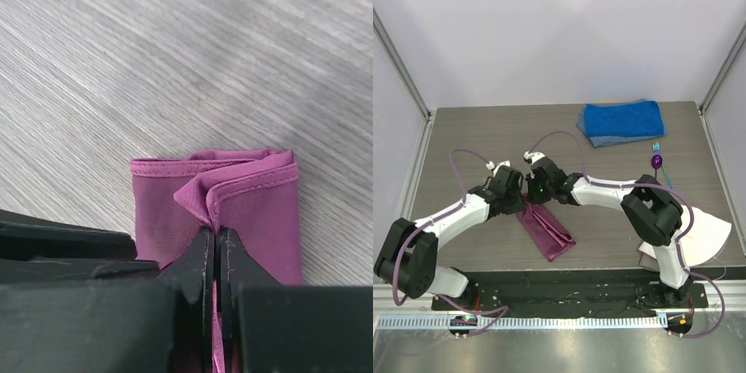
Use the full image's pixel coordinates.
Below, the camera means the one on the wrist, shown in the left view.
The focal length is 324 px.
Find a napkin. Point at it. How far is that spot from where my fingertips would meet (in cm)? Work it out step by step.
Where the fingertips would meet: pixel (219, 236), depth ≈ 14.9 cm
Napkin: pixel (259, 213), depth ≈ 15.1 cm
Ahead = object depth - fingertip depth = 15.1 - 14.9 = 0.2 cm
Right of the fingertips ≈ 1.9 cm
Down from the fingertips ≈ -1.1 cm
Distance = √(ahead² + right² + down²) = √(0.2² + 1.9² + (-1.1)²) = 2.2 cm
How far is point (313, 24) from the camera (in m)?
0.154
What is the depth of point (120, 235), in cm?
15.6
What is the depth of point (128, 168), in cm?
20.0
